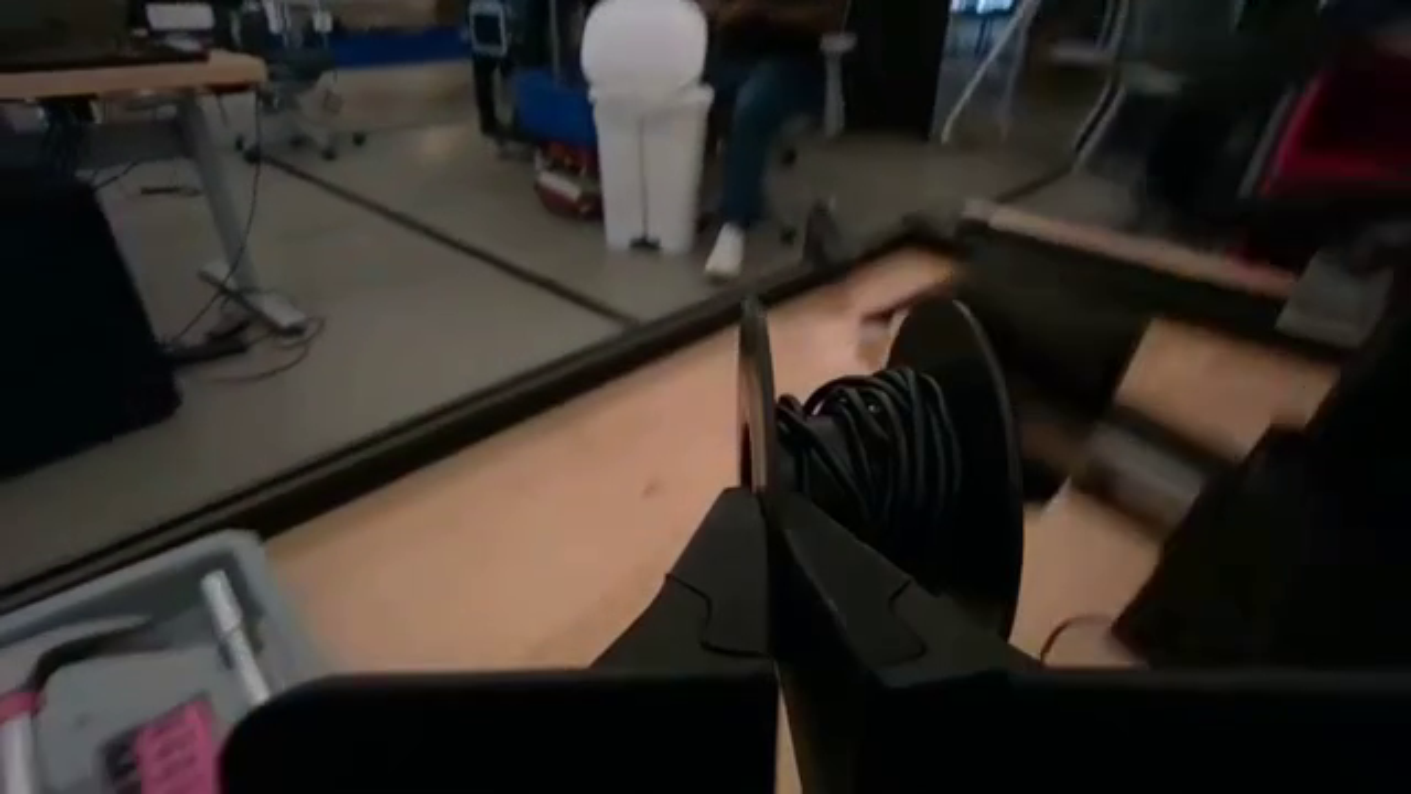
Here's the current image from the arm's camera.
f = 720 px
How long is the white bin at [649, 129], measured along its longest visible side? (Unit: m)
0.55 meters
Any idea how wide the white bin at [649, 129] is? (Unit: m)
0.39 meters
Estimate how far the white bin at [649, 129] lies from the small black two-disc spool at [966, 563] in the physical scene. (Unit: m)
2.67 meters
